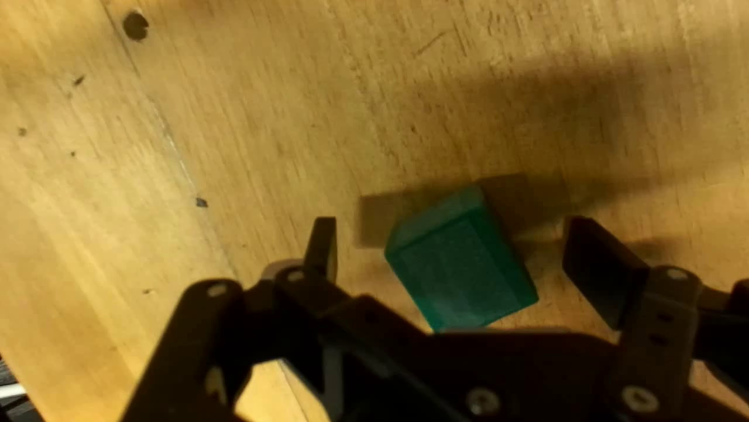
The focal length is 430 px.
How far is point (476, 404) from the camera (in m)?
0.066
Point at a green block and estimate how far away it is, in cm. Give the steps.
Position in the image: (459, 268)
Endpoints: (410, 295), (507, 240)
Span in the image = √((507 − 410)² + (295 − 240)²) = 112 px
Real span ≈ 3.7 cm
Distance = focal length × real span / span in the image = 430 × 3.7 / 112 = 14.2 cm
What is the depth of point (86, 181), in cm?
18.1
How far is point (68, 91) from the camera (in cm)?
17.0
